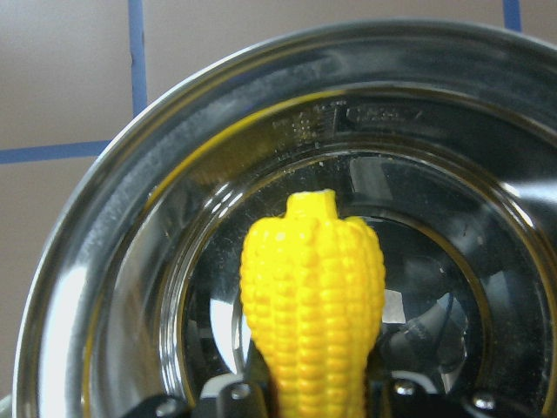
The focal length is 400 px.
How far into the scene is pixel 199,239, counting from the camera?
20.3 centimetres.
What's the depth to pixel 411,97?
14.5 centimetres.
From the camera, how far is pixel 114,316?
15.7 centimetres.
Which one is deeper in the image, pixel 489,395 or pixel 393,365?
Pixel 393,365.
